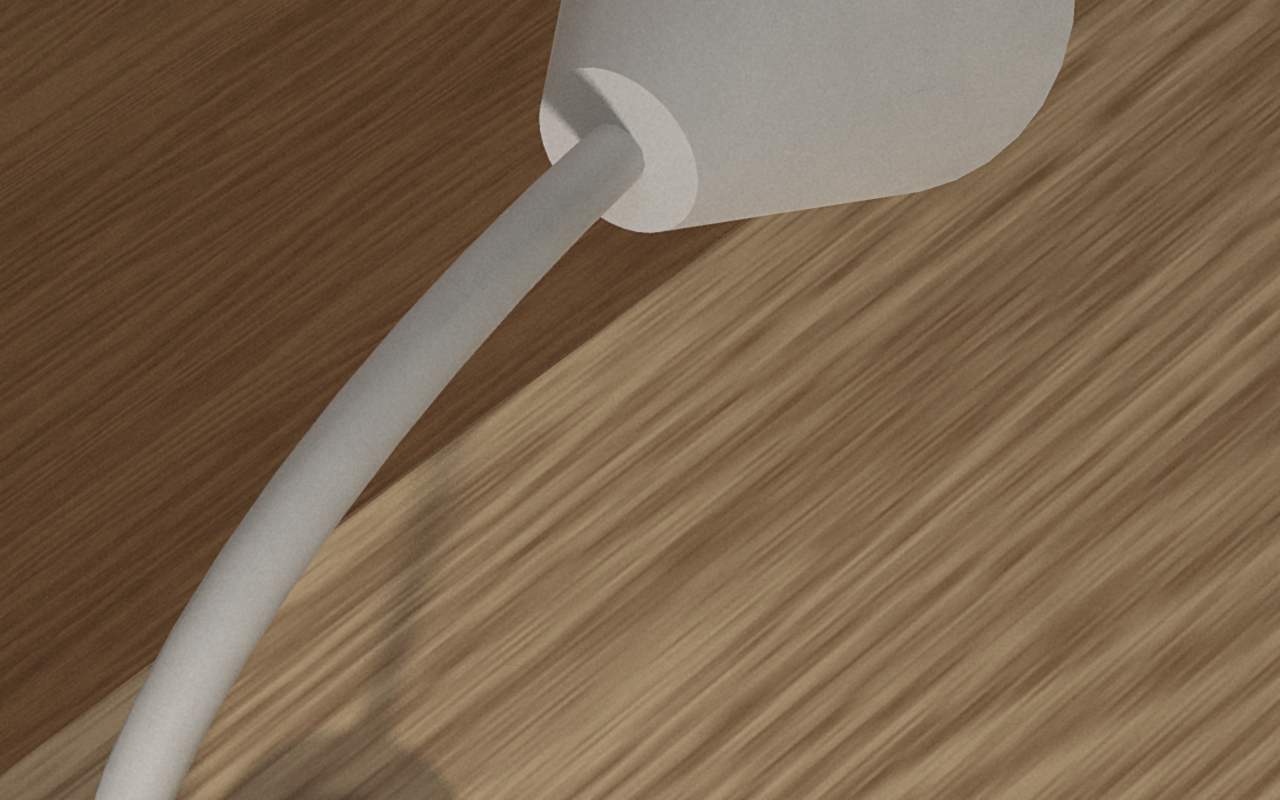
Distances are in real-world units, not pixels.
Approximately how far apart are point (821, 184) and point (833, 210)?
0.402 m

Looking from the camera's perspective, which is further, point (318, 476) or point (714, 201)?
point (714, 201)

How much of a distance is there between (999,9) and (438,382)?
15.0 cm

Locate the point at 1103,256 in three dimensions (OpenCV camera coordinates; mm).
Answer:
(239, -74, 689)

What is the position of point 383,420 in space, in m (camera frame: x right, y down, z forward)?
(-0.046, 0.004, 0.240)

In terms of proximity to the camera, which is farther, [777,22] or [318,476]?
[777,22]

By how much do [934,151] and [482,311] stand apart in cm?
12.7

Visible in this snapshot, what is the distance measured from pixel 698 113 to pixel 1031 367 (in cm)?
44.6

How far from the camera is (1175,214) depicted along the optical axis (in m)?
0.696

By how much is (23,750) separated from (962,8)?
129.6cm

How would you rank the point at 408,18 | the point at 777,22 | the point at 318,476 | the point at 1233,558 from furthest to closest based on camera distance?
the point at 408,18, the point at 1233,558, the point at 777,22, the point at 318,476

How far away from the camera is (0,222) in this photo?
146.5cm

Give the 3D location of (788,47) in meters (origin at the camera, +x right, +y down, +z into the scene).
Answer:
(0.030, -0.072, 0.274)

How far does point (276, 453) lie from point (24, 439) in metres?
0.265

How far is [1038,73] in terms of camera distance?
1.025 ft

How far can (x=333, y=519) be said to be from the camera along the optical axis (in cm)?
23.9

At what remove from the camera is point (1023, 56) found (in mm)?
305

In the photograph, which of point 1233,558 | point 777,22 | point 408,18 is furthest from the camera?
point 408,18

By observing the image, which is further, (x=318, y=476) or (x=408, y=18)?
(x=408, y=18)

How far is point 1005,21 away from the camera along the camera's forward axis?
0.970 feet

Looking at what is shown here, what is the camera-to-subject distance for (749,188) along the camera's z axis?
0.942 feet

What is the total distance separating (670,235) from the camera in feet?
4.784

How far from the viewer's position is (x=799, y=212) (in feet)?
2.286
